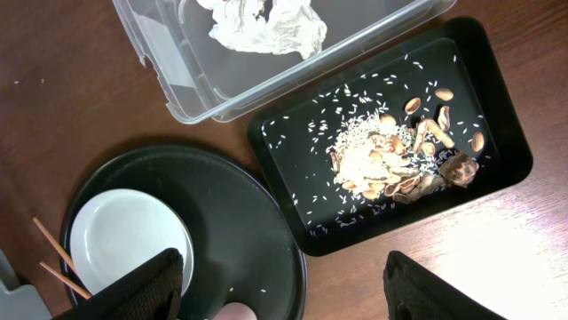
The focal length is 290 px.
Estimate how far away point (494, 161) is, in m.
0.334
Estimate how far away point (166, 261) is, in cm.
8.3
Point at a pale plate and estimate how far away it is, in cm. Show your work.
Location: (129, 227)
Opposite edges: (70, 241), (191, 242)
Apparent size = sqrt((191 - 70)^2 + (242 - 241)^2) = 121 px
Real size: about 17.8 cm
Depth = focal length * real size / apparent size = 290 * 17.8 / 121 = 42.7 cm
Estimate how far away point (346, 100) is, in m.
0.351
